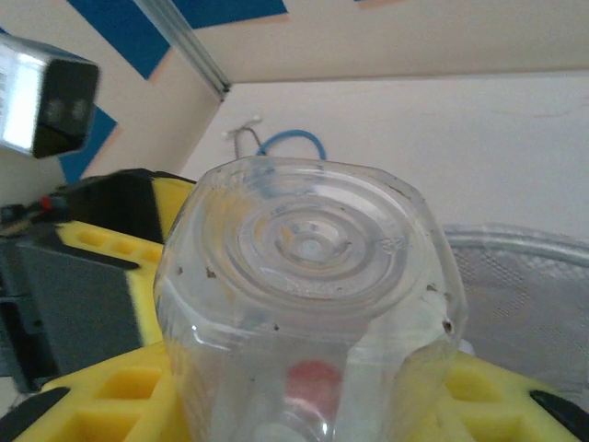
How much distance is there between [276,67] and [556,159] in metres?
0.529

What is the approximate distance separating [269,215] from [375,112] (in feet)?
1.784

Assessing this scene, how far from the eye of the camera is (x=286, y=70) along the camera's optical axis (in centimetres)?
73.8

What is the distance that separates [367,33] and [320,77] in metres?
0.150

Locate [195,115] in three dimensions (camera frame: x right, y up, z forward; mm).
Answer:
(-227, 246, 841)

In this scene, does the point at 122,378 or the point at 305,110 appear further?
the point at 305,110

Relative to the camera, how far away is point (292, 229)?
0.296ft

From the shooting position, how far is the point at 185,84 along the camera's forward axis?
2.634ft

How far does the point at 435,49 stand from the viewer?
0.552m

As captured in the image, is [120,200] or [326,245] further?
[120,200]

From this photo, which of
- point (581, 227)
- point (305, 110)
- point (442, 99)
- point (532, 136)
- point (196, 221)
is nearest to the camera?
point (196, 221)

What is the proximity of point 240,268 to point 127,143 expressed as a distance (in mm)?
740

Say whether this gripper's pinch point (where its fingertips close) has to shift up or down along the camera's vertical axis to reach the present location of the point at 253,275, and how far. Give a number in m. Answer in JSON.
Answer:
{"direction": "up", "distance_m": 0.022}

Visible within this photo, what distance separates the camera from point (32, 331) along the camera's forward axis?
129mm

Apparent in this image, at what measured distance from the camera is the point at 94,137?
2.188ft

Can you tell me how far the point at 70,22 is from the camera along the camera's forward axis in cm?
60.1

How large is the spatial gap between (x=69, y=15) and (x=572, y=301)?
76.3cm

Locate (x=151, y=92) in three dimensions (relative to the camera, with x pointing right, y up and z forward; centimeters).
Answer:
(-29.2, 26.5, 74.2)

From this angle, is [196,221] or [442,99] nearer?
[196,221]

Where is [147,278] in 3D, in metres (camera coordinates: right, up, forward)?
(-0.046, -0.018, 0.115)

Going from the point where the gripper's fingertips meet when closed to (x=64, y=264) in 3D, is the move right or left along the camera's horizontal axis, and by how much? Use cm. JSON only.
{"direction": "left", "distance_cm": 7.5}

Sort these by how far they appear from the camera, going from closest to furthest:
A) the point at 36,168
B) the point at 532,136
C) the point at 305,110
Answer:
the point at 36,168 < the point at 532,136 < the point at 305,110

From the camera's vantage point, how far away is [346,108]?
62.2cm

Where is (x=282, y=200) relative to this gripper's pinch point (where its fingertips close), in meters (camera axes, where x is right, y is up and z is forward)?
(-0.004, 0.039, 0.003)

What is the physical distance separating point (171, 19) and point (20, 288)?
2.465 feet

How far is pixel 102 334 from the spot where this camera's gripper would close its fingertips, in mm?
74

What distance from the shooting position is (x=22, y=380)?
0.134m
